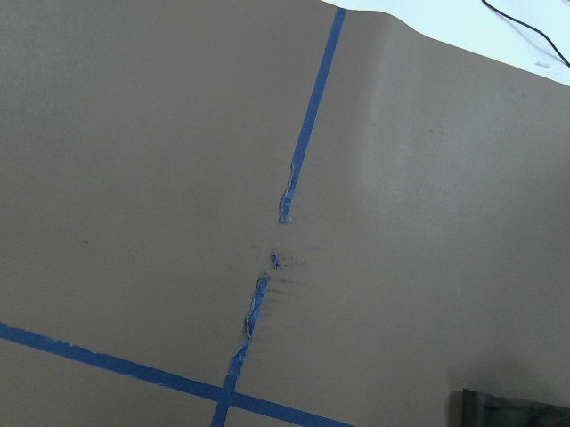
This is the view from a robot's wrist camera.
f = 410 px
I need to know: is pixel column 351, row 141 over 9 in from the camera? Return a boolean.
true
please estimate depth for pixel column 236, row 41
It's roughly 0.416 m from the lens.
